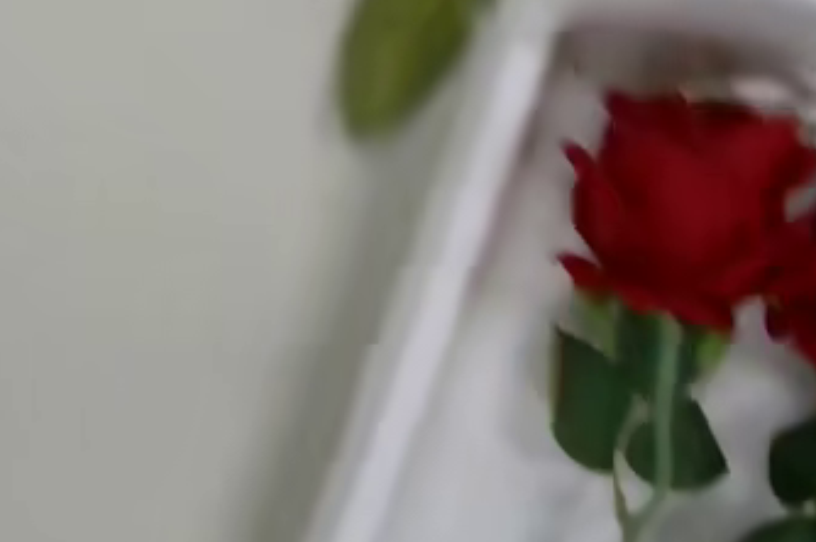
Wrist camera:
How wide is the red flower at <692, 213> from the gripper's point of view?
=> 5.7 cm
How far is the red flower at <692, 213> from me, looking through this camera?
=> 25.7 cm
